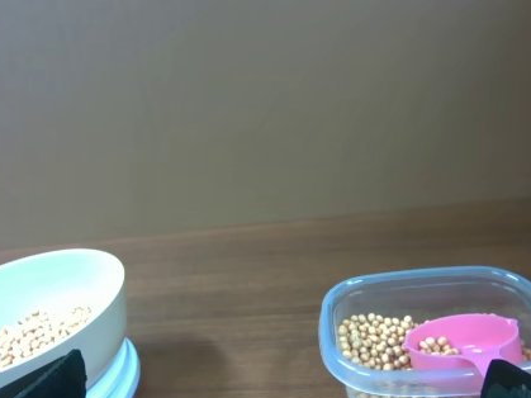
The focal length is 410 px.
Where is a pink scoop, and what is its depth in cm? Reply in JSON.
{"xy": [482, 333], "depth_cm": 30.2}
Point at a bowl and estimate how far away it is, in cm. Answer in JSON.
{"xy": [56, 280], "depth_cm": 38.3}
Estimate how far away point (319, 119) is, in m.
0.57
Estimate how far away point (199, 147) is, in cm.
59.1
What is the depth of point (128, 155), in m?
0.60
